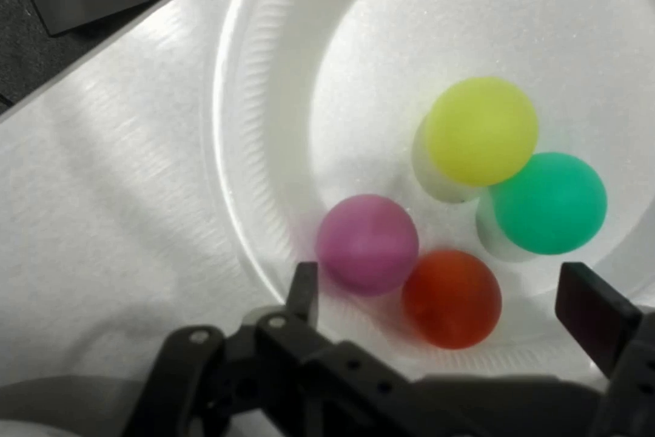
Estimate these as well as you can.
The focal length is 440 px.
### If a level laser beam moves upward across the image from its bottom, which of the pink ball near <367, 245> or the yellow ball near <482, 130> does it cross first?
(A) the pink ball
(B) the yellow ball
A

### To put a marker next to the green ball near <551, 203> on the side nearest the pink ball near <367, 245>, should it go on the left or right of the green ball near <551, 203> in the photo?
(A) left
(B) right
A

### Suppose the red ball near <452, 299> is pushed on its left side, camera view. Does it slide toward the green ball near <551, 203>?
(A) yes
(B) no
A

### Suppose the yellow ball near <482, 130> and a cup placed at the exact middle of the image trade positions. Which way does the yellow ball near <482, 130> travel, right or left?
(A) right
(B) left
B

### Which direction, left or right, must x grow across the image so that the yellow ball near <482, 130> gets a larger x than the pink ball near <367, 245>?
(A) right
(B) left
A

